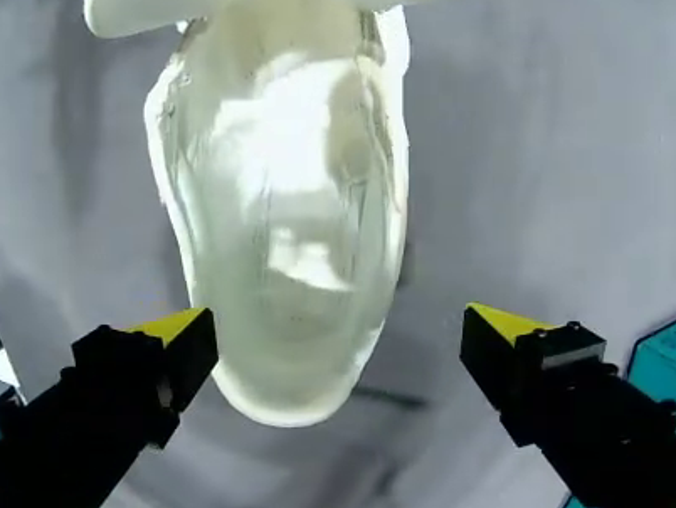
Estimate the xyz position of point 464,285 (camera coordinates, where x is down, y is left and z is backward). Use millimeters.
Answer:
(23, -82, -224)

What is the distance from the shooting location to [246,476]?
0.266 metres

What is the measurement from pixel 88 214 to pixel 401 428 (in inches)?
10.94

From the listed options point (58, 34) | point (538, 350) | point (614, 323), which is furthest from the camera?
point (614, 323)

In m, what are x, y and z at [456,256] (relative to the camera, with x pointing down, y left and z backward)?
(0.003, -0.075, -0.219)

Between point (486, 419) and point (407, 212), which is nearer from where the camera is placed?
point (407, 212)

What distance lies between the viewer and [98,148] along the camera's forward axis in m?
0.196

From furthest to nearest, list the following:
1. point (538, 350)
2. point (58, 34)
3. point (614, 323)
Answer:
point (614, 323) → point (58, 34) → point (538, 350)

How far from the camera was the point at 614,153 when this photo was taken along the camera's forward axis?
20.4 cm

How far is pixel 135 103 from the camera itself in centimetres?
19.0

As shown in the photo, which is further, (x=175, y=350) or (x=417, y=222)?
(x=417, y=222)

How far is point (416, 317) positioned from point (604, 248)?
16.0 centimetres

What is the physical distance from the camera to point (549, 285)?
227 millimetres

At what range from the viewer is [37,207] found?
0.205m

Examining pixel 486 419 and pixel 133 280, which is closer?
pixel 133 280

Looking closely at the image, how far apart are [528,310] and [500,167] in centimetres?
10.7

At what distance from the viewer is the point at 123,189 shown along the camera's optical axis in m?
0.204

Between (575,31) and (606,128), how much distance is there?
0.077 m

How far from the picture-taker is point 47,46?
0.569 feet

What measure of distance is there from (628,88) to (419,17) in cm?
18.5

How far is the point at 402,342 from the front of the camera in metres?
0.232

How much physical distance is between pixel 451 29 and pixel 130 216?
243 mm

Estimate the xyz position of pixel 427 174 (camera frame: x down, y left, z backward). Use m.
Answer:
(-0.047, -0.054, -0.205)
